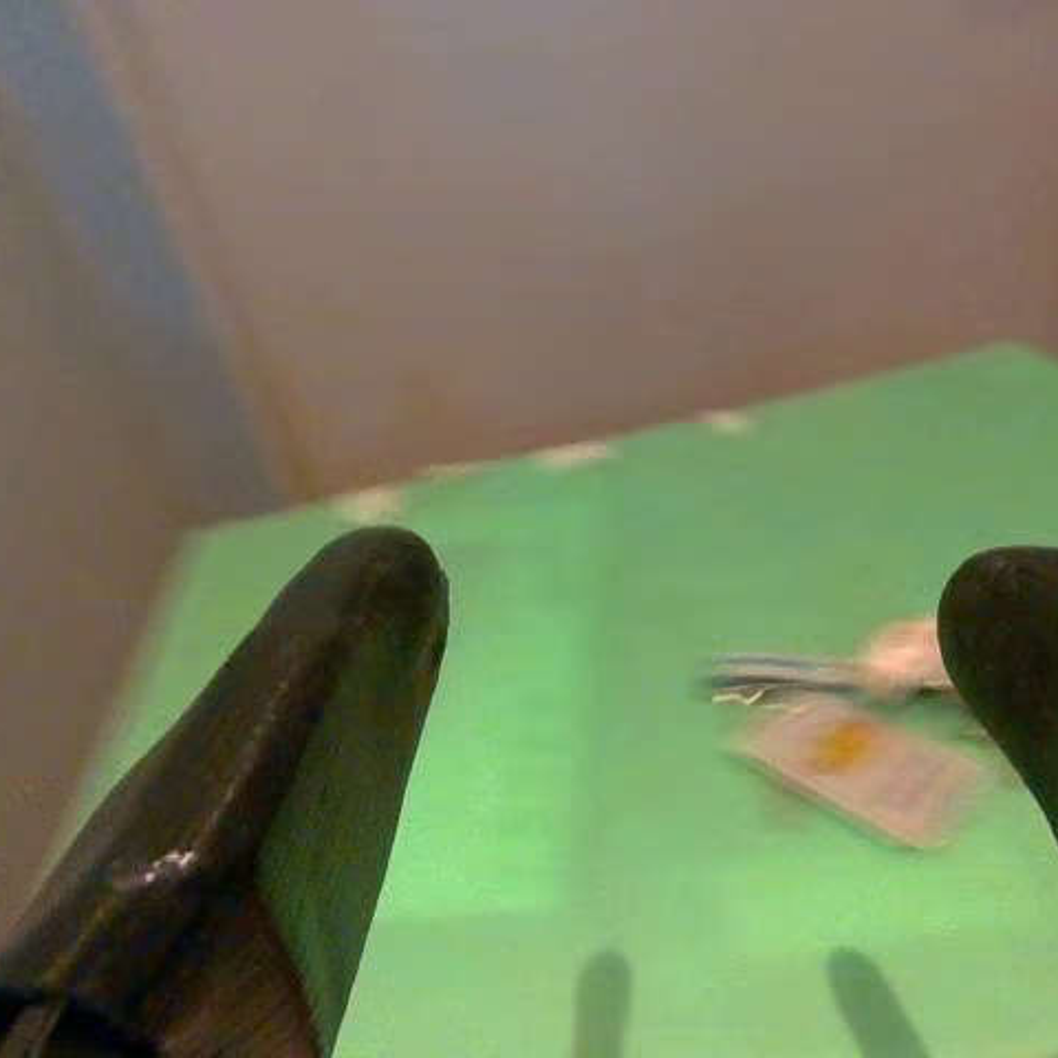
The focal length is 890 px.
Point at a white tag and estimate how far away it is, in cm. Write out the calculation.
Location: (902, 783)
Opposite edges: (768, 713), (963, 814)
Span in the image = √((963 - 768)² + (814 - 713)²) = 220 px
Physical span ≈ 9.0 cm
Depth = focal length · physical span / span in the image = 890 · 9.0 / 220 = 36.4 cm
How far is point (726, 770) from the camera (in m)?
0.367
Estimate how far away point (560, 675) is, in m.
0.431
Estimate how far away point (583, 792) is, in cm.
36.5
